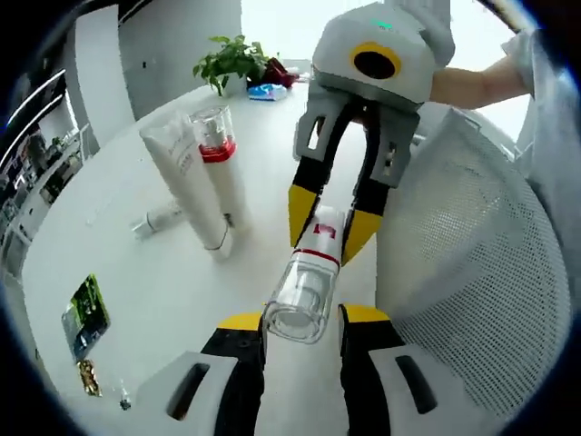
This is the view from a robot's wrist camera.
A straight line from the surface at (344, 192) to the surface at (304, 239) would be 0.229 m long.
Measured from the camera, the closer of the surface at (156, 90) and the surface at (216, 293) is the surface at (216, 293).
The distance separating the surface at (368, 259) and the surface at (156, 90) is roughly 3.378 m.
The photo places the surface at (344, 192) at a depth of 0.326 m.
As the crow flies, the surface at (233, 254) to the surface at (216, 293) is 0.058 m.
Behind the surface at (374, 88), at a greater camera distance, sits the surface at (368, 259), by 0.147 m.
